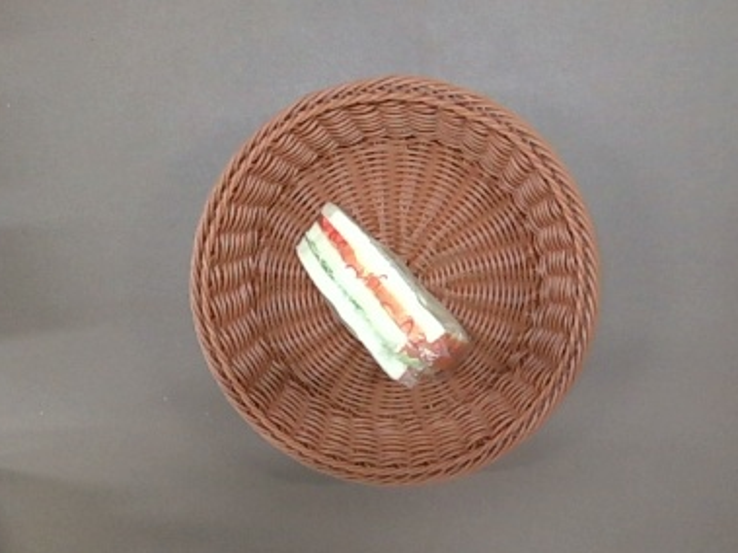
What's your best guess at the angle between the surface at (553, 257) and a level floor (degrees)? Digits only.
61

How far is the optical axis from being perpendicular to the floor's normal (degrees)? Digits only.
84

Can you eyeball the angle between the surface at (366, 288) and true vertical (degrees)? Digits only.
48

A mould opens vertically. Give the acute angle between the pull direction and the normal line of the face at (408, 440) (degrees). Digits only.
47

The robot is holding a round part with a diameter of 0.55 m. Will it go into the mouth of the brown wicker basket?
nope

